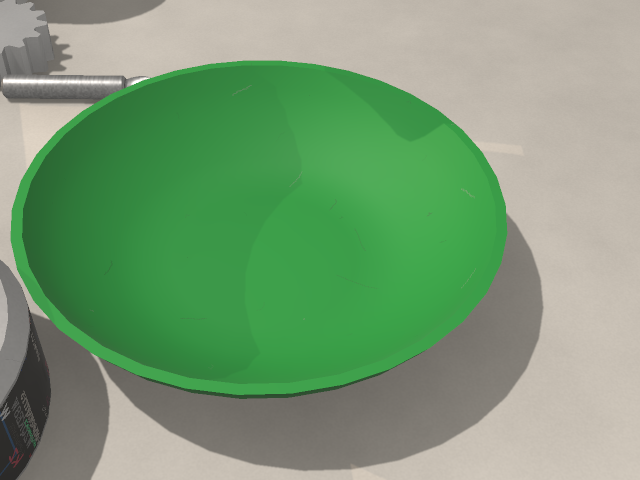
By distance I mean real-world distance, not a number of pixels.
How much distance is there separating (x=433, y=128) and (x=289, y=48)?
106 millimetres

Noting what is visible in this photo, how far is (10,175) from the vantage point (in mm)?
284

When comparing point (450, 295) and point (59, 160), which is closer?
point (450, 295)

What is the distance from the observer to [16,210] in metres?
0.227

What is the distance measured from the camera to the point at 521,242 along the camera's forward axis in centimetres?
26.9

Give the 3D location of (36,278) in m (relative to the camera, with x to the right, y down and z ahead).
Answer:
(-0.072, 0.010, 0.210)

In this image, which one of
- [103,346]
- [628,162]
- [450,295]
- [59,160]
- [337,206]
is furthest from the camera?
[628,162]

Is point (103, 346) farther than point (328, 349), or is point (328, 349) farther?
point (328, 349)

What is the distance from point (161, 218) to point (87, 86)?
7.7cm

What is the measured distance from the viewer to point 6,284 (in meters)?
0.203

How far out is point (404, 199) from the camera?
26.6 centimetres

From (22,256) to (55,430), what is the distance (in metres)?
0.046

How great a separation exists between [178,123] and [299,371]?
0.346 ft

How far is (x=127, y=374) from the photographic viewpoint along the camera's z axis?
22.6 centimetres

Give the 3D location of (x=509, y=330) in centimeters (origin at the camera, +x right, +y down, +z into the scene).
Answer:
(5.5, 2.6, 24.2)

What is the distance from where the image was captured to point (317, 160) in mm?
283

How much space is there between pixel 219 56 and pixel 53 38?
0.071m

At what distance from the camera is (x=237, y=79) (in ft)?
0.930

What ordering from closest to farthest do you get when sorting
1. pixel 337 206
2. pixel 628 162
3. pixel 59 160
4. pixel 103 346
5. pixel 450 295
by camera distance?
pixel 103 346 → pixel 450 295 → pixel 59 160 → pixel 337 206 → pixel 628 162

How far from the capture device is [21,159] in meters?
0.290

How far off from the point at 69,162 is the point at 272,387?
4.25 inches

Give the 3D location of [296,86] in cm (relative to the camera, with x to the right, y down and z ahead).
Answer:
(-0.8, -5.3, 28.5)

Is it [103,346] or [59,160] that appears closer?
[103,346]
